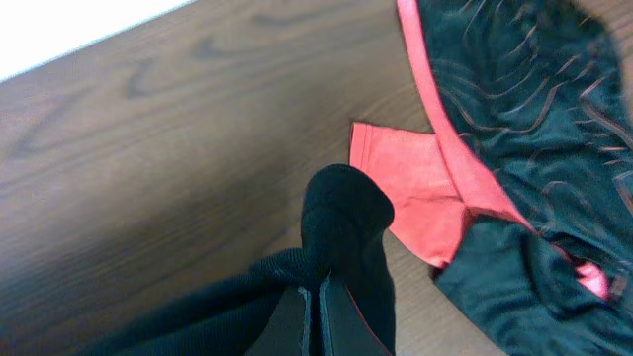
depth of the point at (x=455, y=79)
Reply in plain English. Roughly 31 centimetres from the viewpoint.
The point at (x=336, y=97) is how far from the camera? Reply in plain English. 34 centimetres, roughly.
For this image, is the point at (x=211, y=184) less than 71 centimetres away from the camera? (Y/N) Y
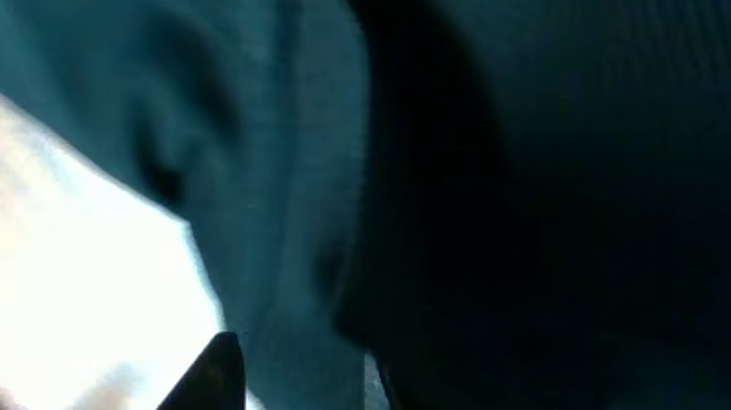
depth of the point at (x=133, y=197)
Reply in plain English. Roughly 17 centimetres from the viewpoint.
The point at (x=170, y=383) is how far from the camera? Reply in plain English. 20 centimetres, roughly.
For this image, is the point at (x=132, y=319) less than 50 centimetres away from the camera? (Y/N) Y
